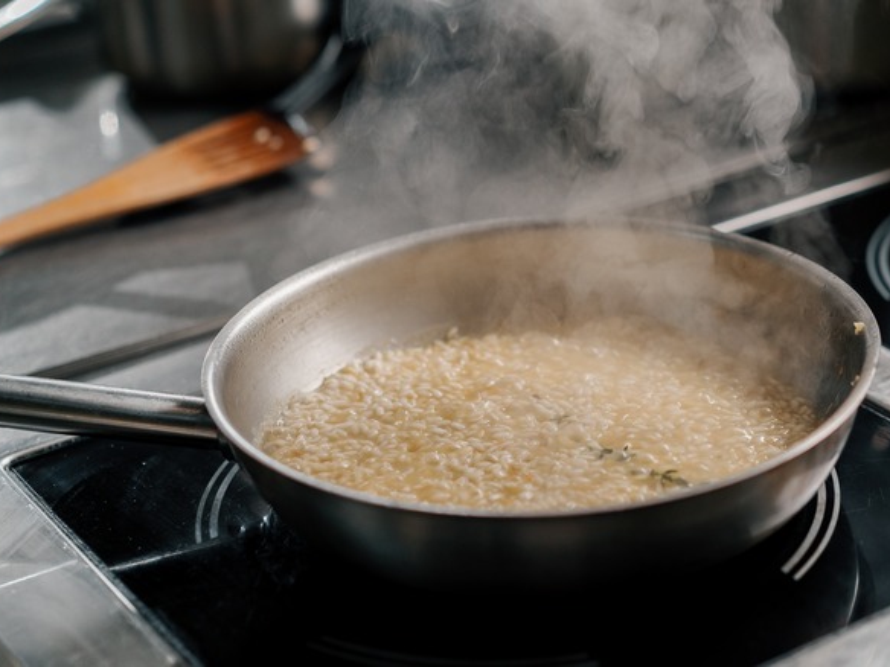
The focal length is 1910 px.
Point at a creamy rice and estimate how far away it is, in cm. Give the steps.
Location: (538, 419)
Edge pixels: (264, 428), (808, 405)
Size in the image = √((808 − 264)² + (428 − 405)²) = 544 px
Real size ≈ 22.9 cm
Distance from the camera = focal length × real size / size in the image = 1910 × 22.9 / 544 = 80.4 cm
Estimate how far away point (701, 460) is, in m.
0.768
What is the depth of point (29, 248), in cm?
102.8
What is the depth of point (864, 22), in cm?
112.7
